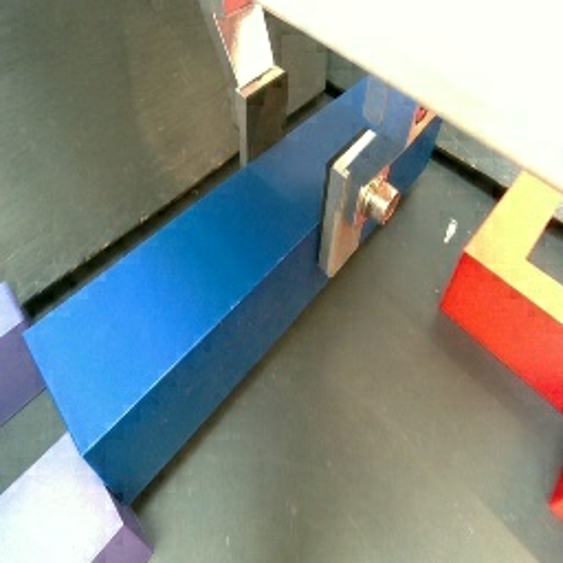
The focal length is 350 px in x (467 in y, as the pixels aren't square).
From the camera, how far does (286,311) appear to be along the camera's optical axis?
16.8 centimetres

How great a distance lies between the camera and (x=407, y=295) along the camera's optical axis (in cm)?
17.1

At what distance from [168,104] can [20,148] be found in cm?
7.3

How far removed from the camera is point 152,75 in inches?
7.38

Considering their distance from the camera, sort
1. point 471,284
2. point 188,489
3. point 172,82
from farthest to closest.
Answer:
point 172,82 → point 471,284 → point 188,489

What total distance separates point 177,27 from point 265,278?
0.134 metres

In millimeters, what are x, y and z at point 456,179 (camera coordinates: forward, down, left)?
(217, -50, -115)

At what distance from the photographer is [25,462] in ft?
0.425

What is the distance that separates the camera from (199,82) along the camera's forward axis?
20.2cm

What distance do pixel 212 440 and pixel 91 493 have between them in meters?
0.047

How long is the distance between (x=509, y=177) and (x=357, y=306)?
11.8 cm

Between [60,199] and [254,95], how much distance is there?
9.9 cm

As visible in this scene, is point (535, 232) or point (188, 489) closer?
point (188, 489)

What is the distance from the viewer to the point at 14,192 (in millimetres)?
154

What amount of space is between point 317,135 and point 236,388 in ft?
0.353

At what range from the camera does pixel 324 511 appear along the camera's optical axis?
0.122 m

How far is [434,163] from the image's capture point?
0.742ft

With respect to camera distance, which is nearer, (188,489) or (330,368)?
(188,489)

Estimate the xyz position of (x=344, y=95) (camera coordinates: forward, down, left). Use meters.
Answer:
(0.207, -0.085, -0.042)

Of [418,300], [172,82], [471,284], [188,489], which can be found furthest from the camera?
[172,82]

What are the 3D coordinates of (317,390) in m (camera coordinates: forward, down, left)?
(0.145, 0.034, -0.018)

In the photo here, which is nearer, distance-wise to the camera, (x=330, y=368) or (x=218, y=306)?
(x=218, y=306)

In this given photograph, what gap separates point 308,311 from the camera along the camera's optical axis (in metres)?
0.166
